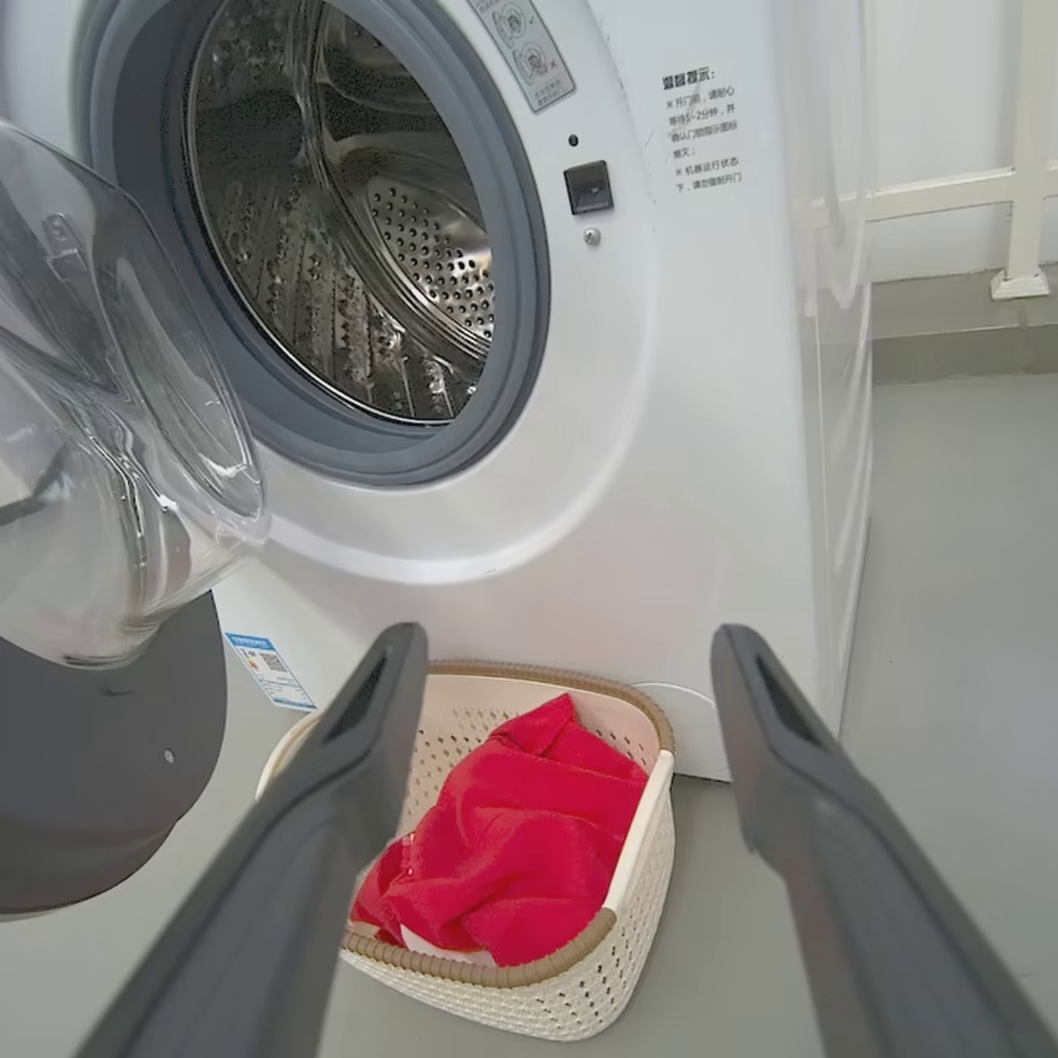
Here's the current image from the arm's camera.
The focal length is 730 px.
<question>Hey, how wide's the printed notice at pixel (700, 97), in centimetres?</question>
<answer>Around 3.1 cm.</answer>
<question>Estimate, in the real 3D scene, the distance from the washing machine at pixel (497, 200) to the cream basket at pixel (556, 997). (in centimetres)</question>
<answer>Around 43.8 cm.</answer>
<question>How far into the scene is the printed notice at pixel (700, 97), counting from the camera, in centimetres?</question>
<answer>Around 30.0 cm.</answer>
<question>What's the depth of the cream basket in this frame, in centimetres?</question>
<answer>Around 40.9 cm.</answer>
